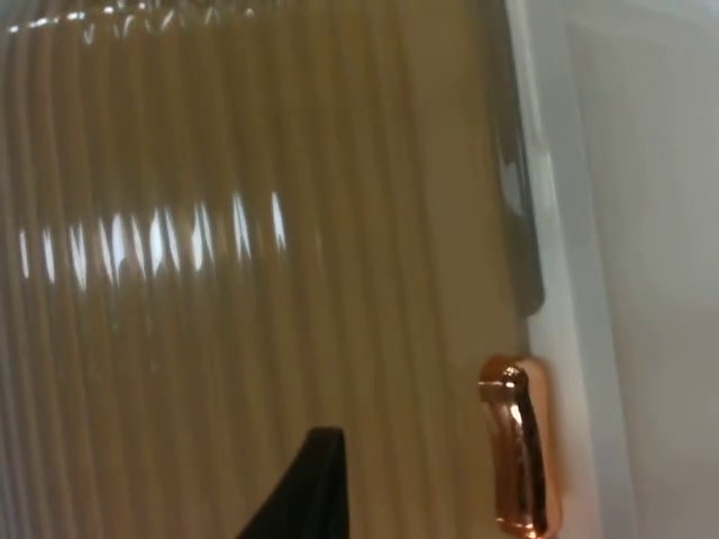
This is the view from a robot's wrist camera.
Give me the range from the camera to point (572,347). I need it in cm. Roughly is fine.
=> around 17 cm
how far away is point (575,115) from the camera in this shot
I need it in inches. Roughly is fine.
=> around 7 in
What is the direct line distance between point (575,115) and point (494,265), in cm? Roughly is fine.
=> around 5 cm
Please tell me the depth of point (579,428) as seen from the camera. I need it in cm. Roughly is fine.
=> around 17 cm
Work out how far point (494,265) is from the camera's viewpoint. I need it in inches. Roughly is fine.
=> around 7 in
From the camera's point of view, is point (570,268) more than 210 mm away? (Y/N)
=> N
